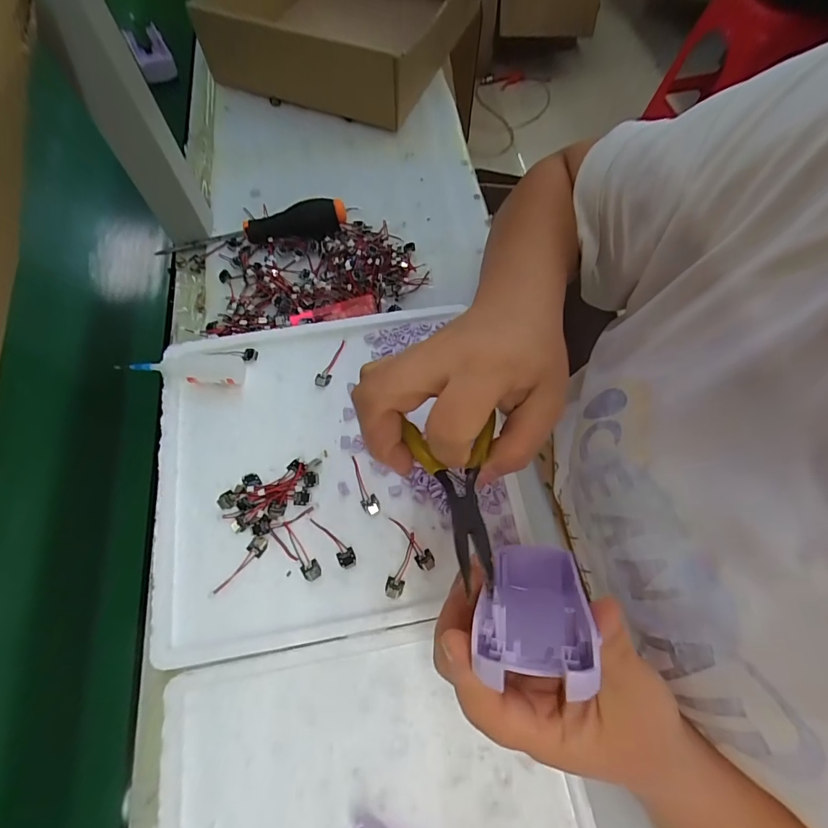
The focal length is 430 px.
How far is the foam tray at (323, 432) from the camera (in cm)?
33.6
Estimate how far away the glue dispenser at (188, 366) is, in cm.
36.0
